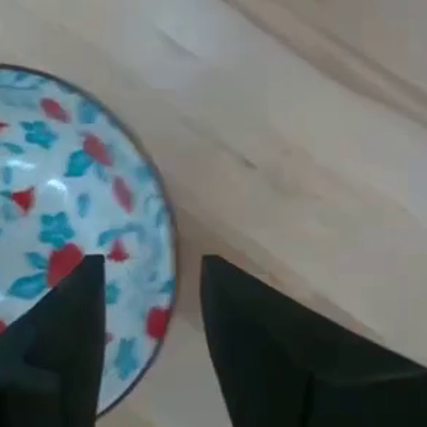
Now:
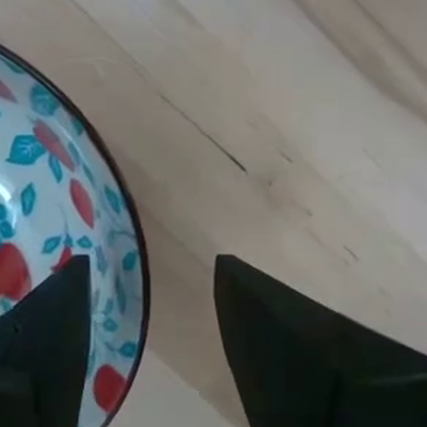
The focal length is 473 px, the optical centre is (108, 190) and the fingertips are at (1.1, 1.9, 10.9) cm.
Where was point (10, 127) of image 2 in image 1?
[66, 146]
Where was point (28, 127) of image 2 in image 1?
[80, 142]
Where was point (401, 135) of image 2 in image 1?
[382, 126]
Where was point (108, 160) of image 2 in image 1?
[145, 159]
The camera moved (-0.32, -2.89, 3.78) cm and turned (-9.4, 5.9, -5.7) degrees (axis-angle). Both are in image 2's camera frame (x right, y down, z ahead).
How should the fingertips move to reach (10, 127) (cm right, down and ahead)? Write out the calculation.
Match in image 1: (66, 146)
Lens distortion: small
Corrected for the turn = (66, 146) rotated by (9.4, -5.9, 5.7) degrees = (23, 58)
Shift in y = 58 - 127 = -69 px
Pixels from centre = 58 - 190 = -132 px
Depth = (focal length * move down - pixels from centre * move ahead) / shift = (473 * (-2.89) - (-132) * 3.78) / (-69) = (-1366.97 - (-498.96)) / (-69) = -868.01 / (-69) = 12.6 cm
Right of the camera = (x - centre x) * depth / focal length = (10 - 108) * 12.6 / 473 = -2.6 cm
Down from the camera = (y - centre y) * depth / focal length = (127 - 190) * 12.6 / 473 = -1.7 cm
From the fingertips = (right, down, depth) - fingertips = (-2.6, -1.7, 12.6) - (1.1, 1.9, 10.9) = (-3.7, -3.6, 1.7) cm
Between the fingers? no
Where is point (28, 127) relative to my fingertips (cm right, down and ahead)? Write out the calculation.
Match in image 1: (80, 142)
Lens distortion: small
Corrected for the turn = (80, 142) rotated by (9.4, -5.9, 5.7) degrees = (38, 55)
Shift in y = 55 - 127 = -72 px
Pixels from centre = 55 - 190 = -135 px
Depth = (focal length * move down - pixels from centre * move ahead) / shift = (473 * (-2.89) - (-135) * 3.78) / (-72) = (-1366.97 - (-510.3)) / (-72) = -856.67 / (-72) = 11.9 cm
Right of the camera = (x - centre x) * depth / focal length = (28 - 108) * 11.9 / 473 = -2.0 cm
Down from the camera = (y - centre y) * depth / focal length = (127 - 190) * 11.9 / 473 = -1.6 cm
From the fingertips = (right, down, depth) - fingertips = (-2.0, -1.6, 11.9) - (1.1, 1.9, 10.9) = (-3.1, -3.5, 1.0) cm
Between the fingers? no
